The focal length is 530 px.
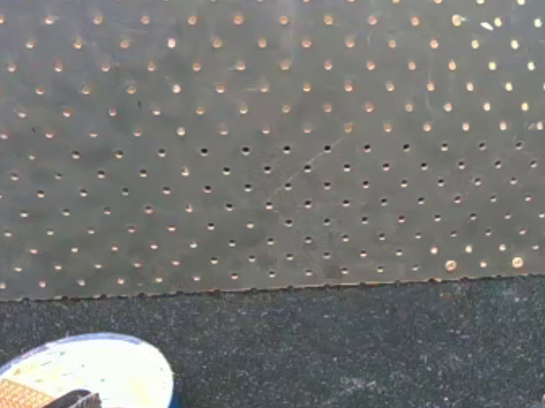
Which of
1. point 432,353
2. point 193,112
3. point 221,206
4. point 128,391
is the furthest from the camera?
point 221,206

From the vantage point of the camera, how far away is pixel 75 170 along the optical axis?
0.352 metres

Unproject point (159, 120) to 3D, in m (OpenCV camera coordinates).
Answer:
(-0.067, -0.050, 0.338)

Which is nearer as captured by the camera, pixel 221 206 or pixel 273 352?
pixel 273 352

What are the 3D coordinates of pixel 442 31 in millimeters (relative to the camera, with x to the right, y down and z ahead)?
(101, -103, 311)

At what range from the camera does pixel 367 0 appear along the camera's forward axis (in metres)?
0.306

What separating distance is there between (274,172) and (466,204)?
0.134 meters

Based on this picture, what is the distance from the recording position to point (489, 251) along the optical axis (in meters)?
0.371

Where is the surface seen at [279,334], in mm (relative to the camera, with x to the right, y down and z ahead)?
(6, 84, 341)

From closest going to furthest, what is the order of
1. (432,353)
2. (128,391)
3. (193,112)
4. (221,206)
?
(128,391)
(432,353)
(193,112)
(221,206)

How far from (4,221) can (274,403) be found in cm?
21.4

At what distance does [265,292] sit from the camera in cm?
38.5

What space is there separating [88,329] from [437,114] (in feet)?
0.873

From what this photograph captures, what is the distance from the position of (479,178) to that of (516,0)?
0.368 feet

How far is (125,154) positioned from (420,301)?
0.219 meters

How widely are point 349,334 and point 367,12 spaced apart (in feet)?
0.649

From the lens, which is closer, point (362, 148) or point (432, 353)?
point (432, 353)

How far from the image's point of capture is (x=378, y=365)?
12.18 inches

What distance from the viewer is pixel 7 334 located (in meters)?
0.362

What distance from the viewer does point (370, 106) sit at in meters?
0.330

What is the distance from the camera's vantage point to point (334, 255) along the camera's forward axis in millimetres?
374

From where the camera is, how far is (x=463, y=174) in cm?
34.7
